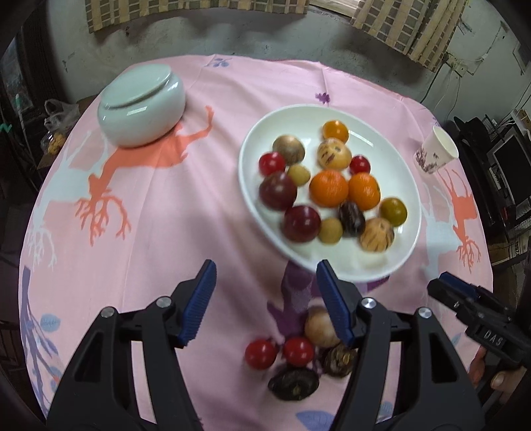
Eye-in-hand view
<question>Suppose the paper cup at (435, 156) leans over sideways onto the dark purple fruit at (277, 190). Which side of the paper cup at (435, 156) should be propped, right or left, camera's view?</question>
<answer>left</answer>
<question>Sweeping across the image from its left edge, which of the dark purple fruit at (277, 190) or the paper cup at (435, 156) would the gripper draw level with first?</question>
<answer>the dark purple fruit</answer>
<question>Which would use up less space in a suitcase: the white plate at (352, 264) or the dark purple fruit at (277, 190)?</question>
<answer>the dark purple fruit</answer>
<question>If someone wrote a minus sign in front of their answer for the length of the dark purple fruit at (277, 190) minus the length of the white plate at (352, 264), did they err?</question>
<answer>no</answer>
